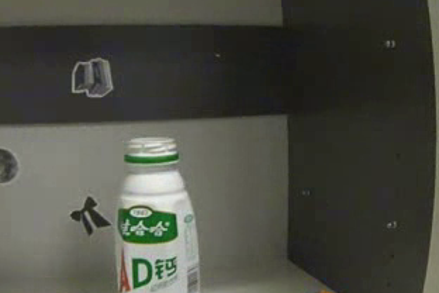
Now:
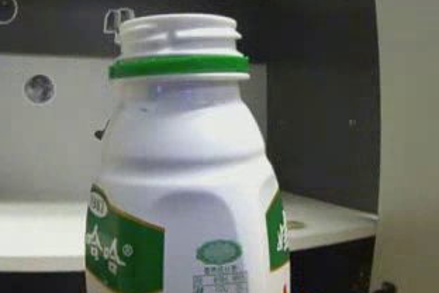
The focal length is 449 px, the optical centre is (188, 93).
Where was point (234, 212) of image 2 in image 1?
moved
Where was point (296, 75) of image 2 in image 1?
[325, 129]
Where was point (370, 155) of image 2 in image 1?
[411, 275]
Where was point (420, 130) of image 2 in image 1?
out of view
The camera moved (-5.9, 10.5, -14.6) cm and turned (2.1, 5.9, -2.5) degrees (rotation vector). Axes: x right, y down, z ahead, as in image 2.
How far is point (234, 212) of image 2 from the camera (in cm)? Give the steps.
In image 1: it moved, so can't triangulate
Depth ≈ 9.7 cm
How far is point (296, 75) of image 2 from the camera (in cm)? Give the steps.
In image 1: (325, 129)
Lens distortion: too large to triangulate
Depth ≈ 61.1 cm
